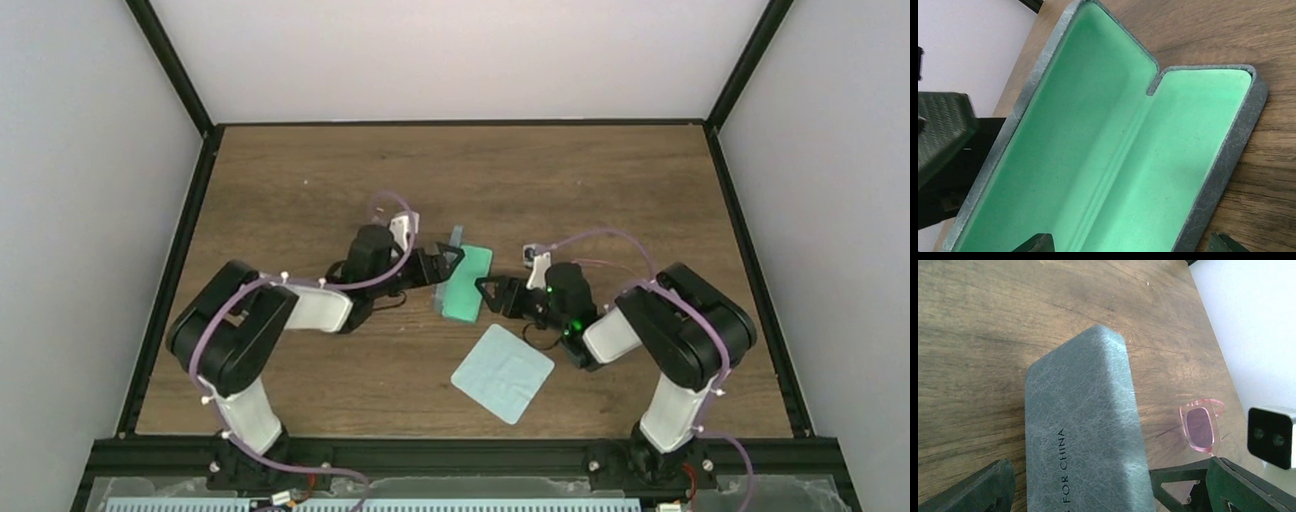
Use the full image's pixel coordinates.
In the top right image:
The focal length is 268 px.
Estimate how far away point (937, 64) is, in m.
0.593
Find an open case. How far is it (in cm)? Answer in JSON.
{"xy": [1114, 146], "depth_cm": 17.0}
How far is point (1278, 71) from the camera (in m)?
0.127
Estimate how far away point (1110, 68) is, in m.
0.157
